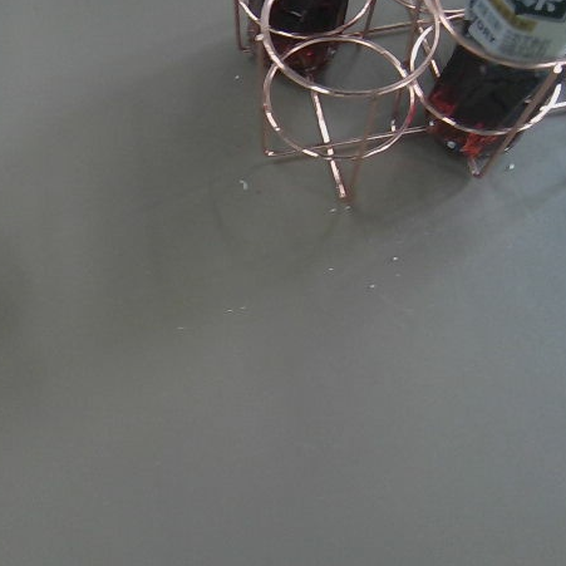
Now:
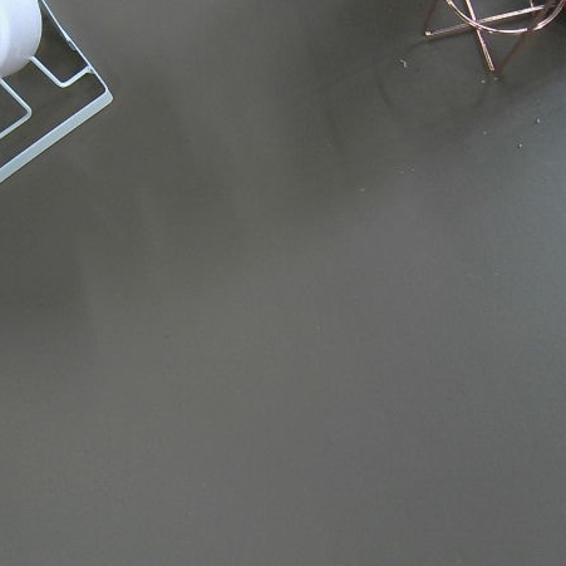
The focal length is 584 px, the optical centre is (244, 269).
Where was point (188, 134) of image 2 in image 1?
out of view
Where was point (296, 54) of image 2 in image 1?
[125, 167]
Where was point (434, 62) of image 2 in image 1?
[280, 185]
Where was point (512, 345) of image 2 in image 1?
[345, 545]
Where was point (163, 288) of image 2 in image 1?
out of view
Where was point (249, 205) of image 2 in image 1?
[41, 340]
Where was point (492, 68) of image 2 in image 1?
[343, 195]
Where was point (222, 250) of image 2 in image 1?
[0, 395]
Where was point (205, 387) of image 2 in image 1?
out of view
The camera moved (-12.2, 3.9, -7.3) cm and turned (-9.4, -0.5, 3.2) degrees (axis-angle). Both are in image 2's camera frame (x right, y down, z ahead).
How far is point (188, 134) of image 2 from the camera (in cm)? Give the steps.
Same point in image 1: out of view, so can't triangulate
Estimated depth ≈ 44.2 cm
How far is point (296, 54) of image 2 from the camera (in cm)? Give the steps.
Same point in image 1: (125, 167)
Lens distortion: small
Corrected for the turn = (125, 167) rotated by (9.4, 0.5, -3.2) degrees = (117, 72)
Disparity in x = 117 - 296 = -179 px
Pixels from centre = 117 - 244 = -127 px
Depth = (focal length · move right - pixels from centre · move ahead) / disparity = (584 · (-12.2) - (-127) · (-7.3)) / (-179) = (-7124.8 - 927.1) / (-179) = -8051.9 / (-179) = 45.0 cm
